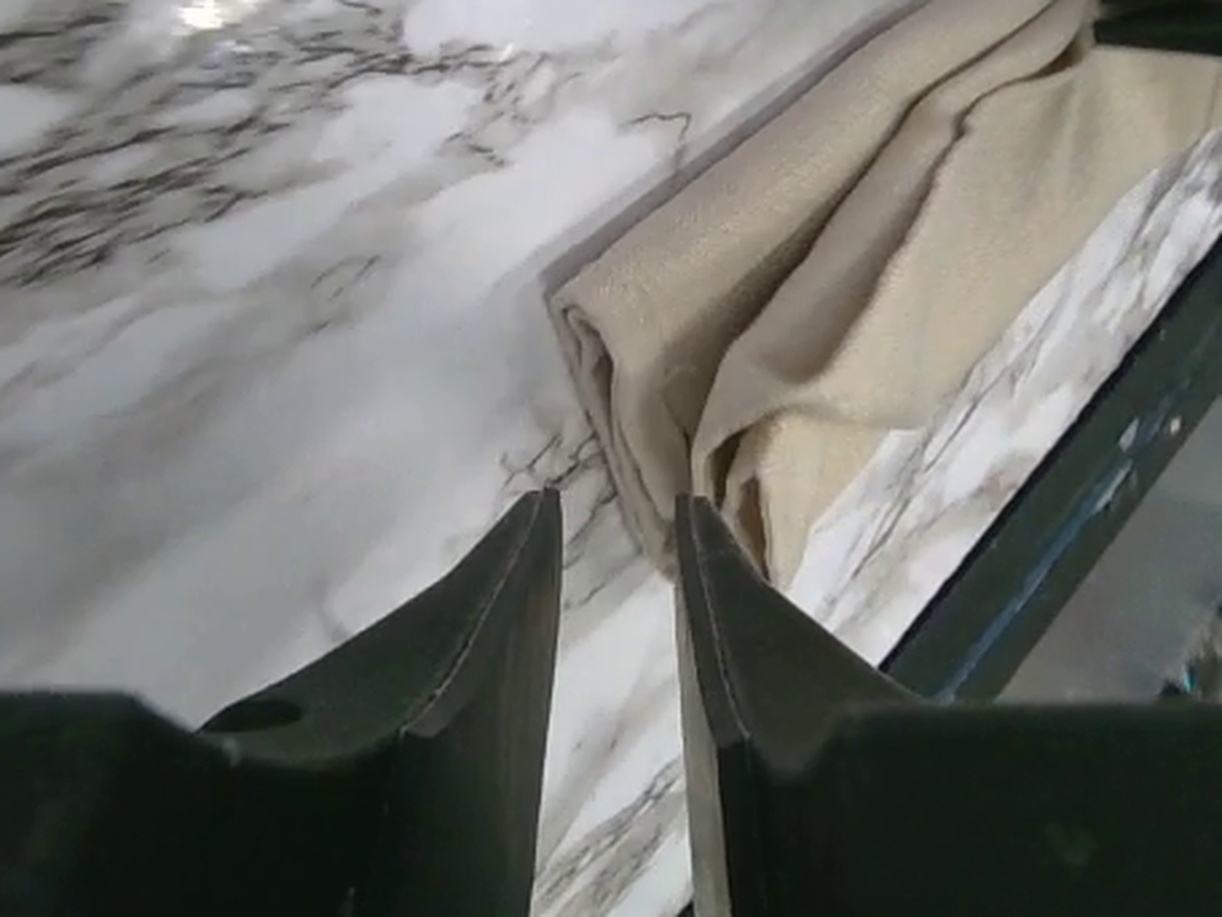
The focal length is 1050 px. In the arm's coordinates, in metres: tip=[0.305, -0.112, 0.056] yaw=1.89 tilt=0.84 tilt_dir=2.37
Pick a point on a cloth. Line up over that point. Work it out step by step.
Cloth: pixel (794, 312)
Going straight down, the gripper lands at: (440, 406)
Gap right in the picture ≈ 0.066 m
Gap up in the picture ≈ 0.001 m
Picture right, in the arm's axes = (cos(yaw), sin(yaw)) = (cos(1.89), sin(1.89)) = (-0.314, 0.949)
Picture up, in the arm's axes = (-sin(yaw), cos(yaw)) = (-0.949, -0.314)
Move = gap right × picture right + gap up × picture up = 0.066 × (-0.314, 0.949) + 0.001 × (-0.949, -0.314) = (-0.022, 0.062) m
Goal = tip + move = (0.305, -0.112) + (-0.022, 0.062) = (0.283, -0.050) m
Length of the move = √((-0.022)² + 0.062²) = 0.066 m
Lined up before moving (within 0.02 m)? 0.066 ≥ 0.02, so no
